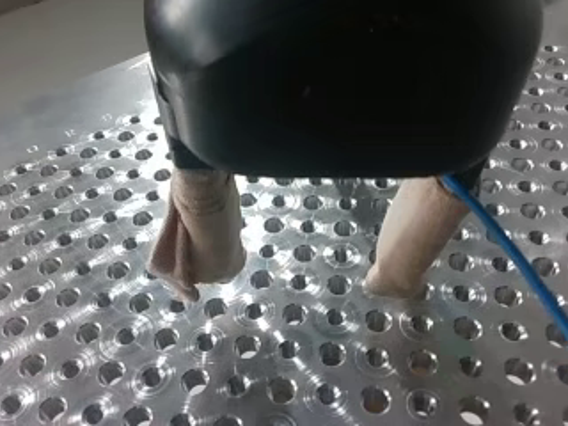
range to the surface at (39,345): 18.6 centimetres
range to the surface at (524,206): 21.4 centimetres
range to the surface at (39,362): 18.2 centimetres
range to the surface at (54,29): 214.1 centimetres
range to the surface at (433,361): 16.8 centimetres
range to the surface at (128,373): 17.4 centimetres
